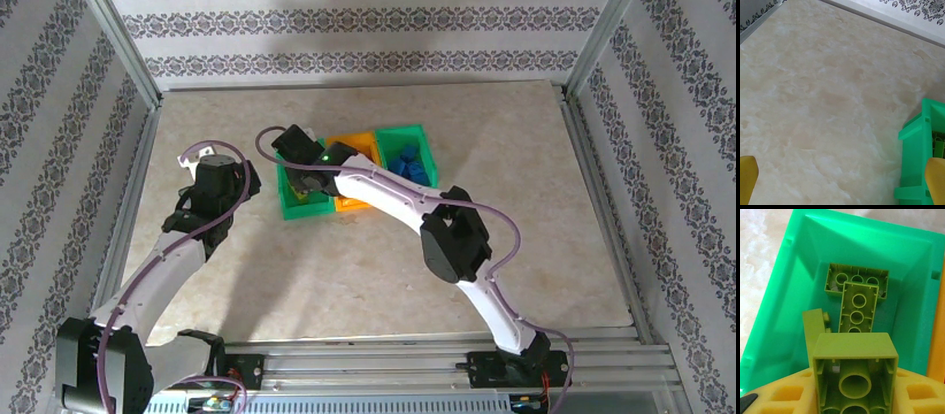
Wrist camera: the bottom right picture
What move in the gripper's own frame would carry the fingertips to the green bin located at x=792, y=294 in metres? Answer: Left 0.048 meters, up 0.021 meters, forward 0.066 meters
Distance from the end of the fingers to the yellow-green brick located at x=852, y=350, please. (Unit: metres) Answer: 0.030 meters
